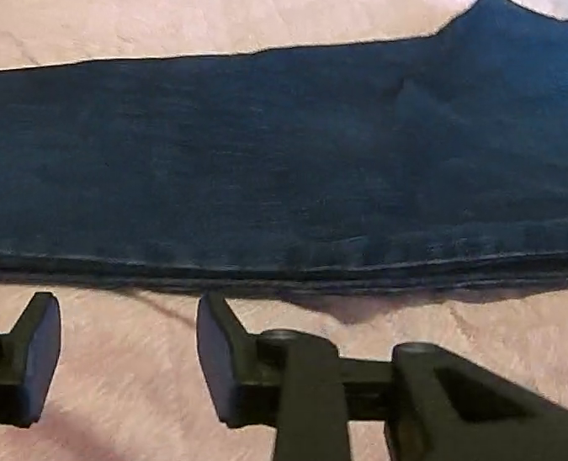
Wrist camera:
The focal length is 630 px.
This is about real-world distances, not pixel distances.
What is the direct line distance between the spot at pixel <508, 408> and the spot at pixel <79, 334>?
199 mm.
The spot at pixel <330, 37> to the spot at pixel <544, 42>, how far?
167 mm.
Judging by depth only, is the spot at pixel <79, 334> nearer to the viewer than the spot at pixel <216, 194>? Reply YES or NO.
YES.
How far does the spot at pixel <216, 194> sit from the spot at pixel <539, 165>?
198 mm.
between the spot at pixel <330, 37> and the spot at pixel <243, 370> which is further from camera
The spot at pixel <330, 37>.
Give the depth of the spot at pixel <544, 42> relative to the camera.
429 mm.
